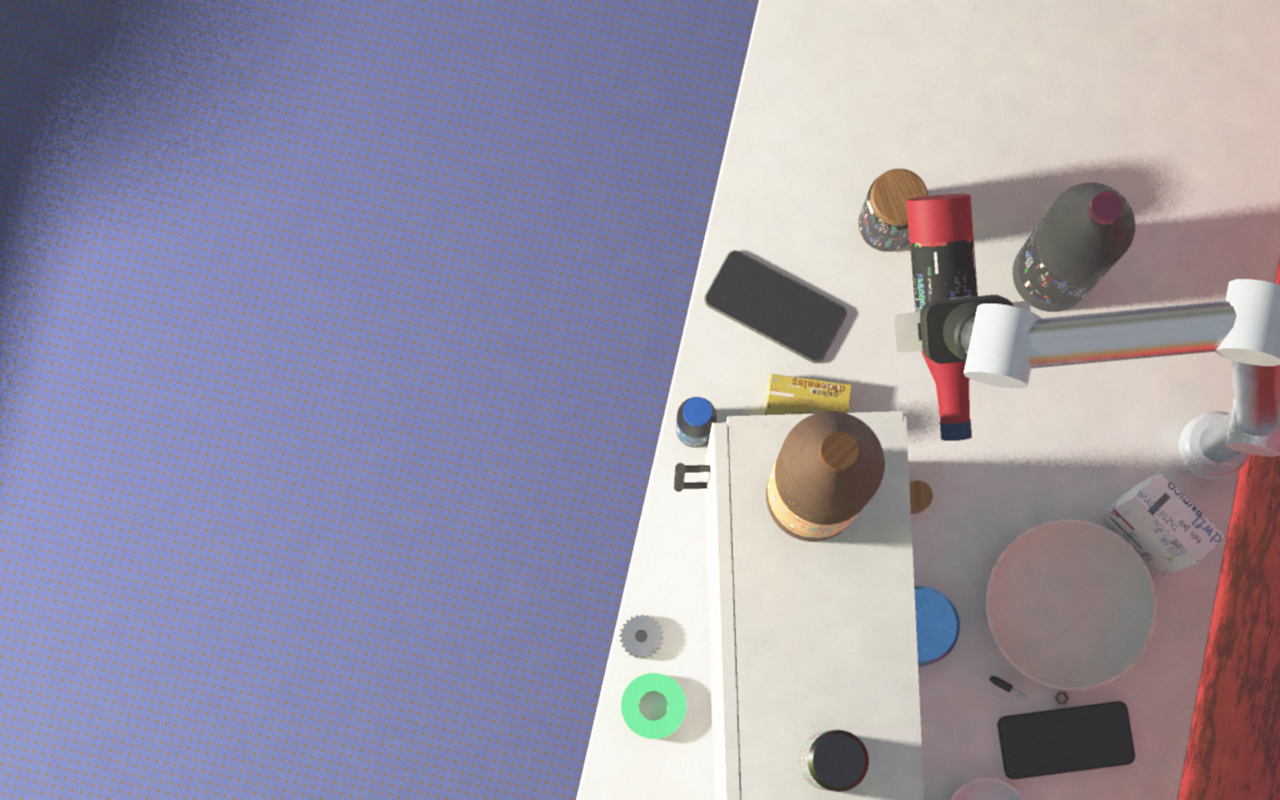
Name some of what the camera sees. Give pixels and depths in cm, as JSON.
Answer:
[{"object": "phone", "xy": [1066, 740], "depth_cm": 244.9}, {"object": "bottle", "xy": [943, 280], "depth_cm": 213.6}]

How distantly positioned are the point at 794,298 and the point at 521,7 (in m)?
1.16

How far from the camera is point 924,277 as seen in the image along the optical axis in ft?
7.03

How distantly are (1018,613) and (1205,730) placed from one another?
57.9 centimetres

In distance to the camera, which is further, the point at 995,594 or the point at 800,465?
the point at 995,594

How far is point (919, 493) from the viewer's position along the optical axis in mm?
2466

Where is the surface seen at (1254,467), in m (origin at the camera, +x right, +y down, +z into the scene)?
(0.799, 0.088, 2.975)

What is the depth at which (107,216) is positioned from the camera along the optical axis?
3470mm

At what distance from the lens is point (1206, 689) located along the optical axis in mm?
2965

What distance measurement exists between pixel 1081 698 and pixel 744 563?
21.00 inches

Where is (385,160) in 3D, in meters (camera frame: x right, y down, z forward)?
(-0.387, -0.364, 3.481)

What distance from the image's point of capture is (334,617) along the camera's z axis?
11.067 ft

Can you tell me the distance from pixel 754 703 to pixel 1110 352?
470 millimetres

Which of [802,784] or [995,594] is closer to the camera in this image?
[802,784]

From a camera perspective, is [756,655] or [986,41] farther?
[986,41]

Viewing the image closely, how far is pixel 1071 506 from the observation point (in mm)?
2496

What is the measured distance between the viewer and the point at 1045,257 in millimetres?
2358

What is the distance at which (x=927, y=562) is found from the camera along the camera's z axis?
2.49m
